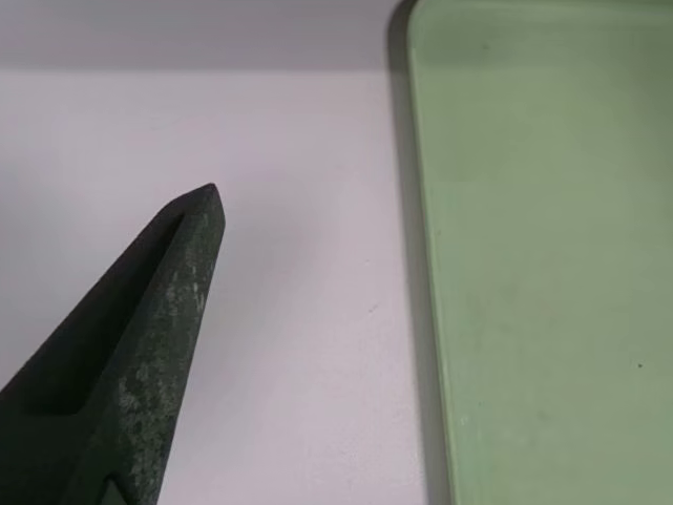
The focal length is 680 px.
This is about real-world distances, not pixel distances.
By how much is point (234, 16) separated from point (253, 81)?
32 millimetres

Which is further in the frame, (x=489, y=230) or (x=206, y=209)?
(x=489, y=230)

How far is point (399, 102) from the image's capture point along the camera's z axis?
0.966ft

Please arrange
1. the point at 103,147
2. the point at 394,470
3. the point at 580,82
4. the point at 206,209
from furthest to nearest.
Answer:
1. the point at 580,82
2. the point at 103,147
3. the point at 394,470
4. the point at 206,209

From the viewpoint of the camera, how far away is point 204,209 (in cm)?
11.7

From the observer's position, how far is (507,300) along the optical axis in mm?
273

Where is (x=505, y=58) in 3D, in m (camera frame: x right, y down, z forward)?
(0.078, -0.090, 0.303)

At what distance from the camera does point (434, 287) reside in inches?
10.48

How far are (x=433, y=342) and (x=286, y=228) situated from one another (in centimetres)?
7.4

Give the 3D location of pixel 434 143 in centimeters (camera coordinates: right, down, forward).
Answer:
(4.3, -4.7, 28.8)

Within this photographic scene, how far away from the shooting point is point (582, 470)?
0.258 m

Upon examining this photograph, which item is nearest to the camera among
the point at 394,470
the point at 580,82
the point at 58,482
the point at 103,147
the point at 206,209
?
the point at 58,482

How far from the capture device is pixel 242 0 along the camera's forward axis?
301mm

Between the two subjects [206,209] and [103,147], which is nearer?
[206,209]

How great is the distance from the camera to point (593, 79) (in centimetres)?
30.4

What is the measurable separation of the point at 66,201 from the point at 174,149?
0.146ft

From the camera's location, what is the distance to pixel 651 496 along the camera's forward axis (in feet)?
0.843

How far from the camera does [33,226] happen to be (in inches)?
10.54

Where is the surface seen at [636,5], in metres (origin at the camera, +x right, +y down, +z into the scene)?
(0.149, -0.122, 0.315)

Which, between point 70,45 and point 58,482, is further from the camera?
point 70,45

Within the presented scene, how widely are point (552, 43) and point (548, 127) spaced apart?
1.76 inches

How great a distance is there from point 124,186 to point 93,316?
0.192 m

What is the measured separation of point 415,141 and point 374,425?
117 mm
